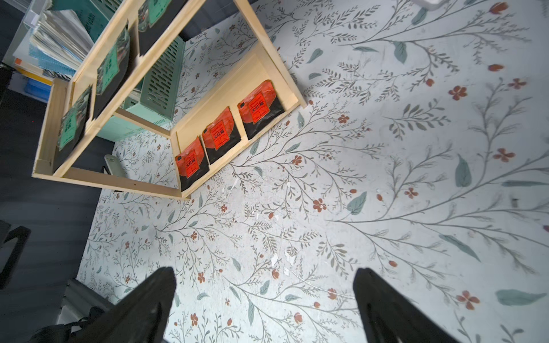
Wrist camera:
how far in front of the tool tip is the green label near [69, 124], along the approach 17.4 cm
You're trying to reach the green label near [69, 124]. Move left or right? left
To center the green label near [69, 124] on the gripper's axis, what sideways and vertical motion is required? 24.9 cm to the left / 2.6 cm up
